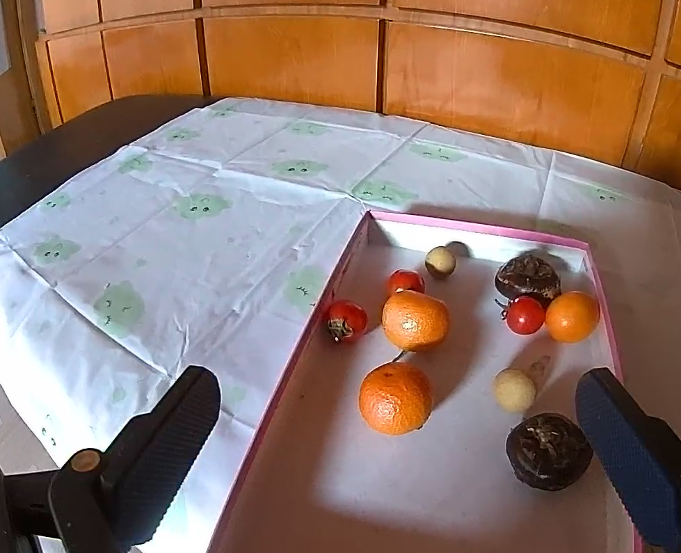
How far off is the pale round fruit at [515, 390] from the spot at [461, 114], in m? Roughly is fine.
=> 0.46 metres
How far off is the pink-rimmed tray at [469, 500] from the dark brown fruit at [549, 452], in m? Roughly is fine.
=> 0.05 metres
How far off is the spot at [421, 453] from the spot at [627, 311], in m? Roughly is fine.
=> 0.21 metres
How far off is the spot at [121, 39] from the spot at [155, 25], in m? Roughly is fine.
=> 0.14 metres
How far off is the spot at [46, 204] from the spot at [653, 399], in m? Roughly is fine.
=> 0.66 metres
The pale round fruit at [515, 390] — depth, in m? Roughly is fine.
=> 0.22 metres
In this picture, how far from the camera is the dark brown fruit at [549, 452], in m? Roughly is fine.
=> 0.18 metres
